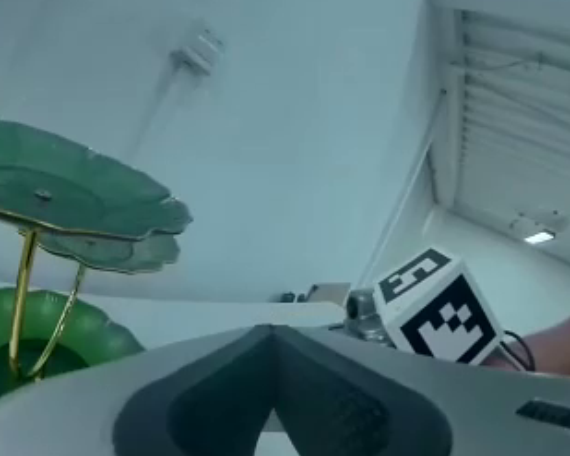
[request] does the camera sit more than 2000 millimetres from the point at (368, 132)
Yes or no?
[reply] No.
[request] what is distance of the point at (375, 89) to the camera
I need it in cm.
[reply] 106.3 centimetres.
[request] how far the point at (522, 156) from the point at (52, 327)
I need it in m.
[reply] 3.782 metres.
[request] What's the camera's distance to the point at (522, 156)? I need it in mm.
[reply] 2512 millimetres.
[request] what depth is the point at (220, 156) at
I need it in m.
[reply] 0.629 metres.
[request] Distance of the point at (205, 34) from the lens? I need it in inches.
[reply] 17.1 inches.
